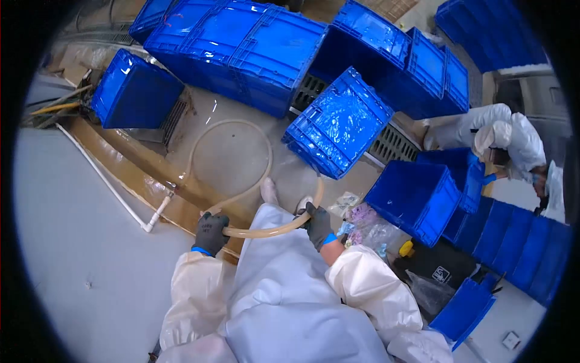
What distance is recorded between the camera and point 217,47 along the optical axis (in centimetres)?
52.1

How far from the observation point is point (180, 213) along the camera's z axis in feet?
3.18

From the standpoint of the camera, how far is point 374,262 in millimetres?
370

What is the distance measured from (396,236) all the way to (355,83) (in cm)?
126.4

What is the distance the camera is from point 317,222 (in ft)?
1.56

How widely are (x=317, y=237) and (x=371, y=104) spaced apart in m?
0.54

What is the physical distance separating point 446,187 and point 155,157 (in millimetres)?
1877

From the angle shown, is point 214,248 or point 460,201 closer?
point 214,248

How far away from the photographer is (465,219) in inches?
48.12

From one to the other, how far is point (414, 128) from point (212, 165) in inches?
60.46

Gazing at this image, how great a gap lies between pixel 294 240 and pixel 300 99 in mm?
921

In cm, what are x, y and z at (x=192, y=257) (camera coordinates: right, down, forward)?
(-23.9, 17.1, 35.6)

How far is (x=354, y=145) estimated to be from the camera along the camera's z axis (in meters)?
0.66

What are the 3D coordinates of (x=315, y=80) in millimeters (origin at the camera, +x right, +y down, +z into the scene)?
(137, -713, 1144)

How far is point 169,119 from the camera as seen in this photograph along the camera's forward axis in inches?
41.91

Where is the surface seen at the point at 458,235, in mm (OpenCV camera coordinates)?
(1569, 499, 1207)

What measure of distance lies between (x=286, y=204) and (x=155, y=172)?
974mm

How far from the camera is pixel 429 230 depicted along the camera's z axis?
2.522 feet

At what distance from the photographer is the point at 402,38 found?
1.993ft

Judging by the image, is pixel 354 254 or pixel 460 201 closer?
pixel 354 254
